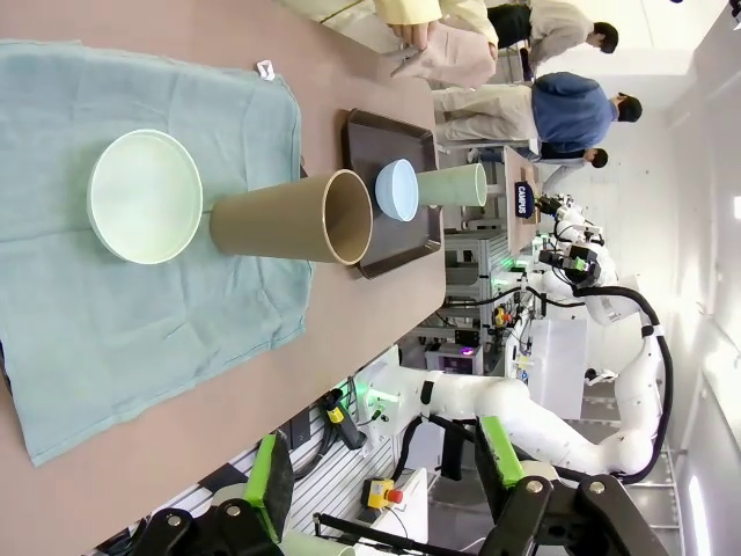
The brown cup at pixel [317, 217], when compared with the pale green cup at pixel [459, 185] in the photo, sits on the left.
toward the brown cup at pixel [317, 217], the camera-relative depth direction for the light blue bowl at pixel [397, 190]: closer
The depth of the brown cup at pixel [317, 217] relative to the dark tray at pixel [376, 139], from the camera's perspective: closer.
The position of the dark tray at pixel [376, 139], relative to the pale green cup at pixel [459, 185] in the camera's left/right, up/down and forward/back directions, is 159 mm to the left, 99 mm up and 20 mm forward.
